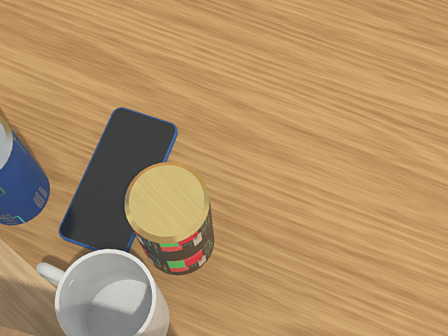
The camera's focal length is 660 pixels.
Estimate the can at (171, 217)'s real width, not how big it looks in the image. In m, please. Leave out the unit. 0.062
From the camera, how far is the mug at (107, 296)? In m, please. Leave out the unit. 0.597
